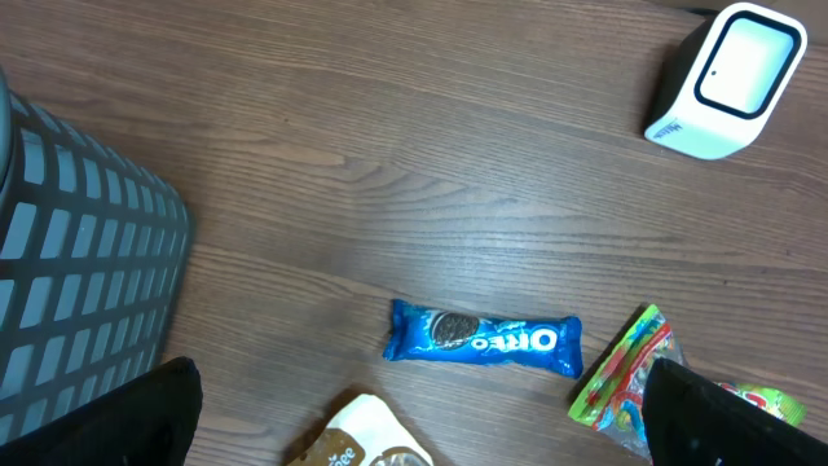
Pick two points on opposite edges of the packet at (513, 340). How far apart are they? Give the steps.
Actual size ≈ 18.5 cm
Opposite edges: (393, 329), (580, 347)
Apparent size = √((580 − 393)² + (347 − 329)²) = 188 px
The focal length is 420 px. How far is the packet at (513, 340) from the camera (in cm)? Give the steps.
Depth = focal length × actual size ÷ apparent size = 420 × 18.5 ÷ 188 = 41.3 cm
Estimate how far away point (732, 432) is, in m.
0.066
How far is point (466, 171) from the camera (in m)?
0.447
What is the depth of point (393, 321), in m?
0.421
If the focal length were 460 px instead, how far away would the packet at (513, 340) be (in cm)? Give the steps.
Depth = focal length × actual size ÷ apparent size = 460 × 18.5 ÷ 188 = 45.3 cm
